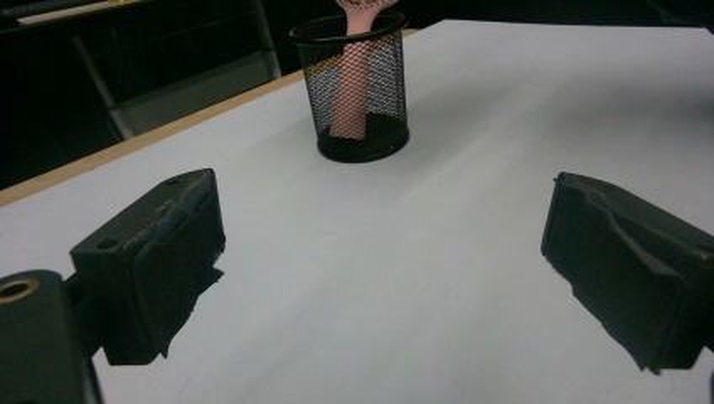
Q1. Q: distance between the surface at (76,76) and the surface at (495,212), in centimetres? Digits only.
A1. 166.7

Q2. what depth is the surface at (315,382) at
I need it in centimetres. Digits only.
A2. 15.9

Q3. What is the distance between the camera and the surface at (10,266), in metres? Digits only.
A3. 0.251

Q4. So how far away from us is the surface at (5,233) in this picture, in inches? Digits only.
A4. 11.3

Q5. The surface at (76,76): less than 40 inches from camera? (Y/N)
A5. N

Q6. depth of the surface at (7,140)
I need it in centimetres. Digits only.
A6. 128.7

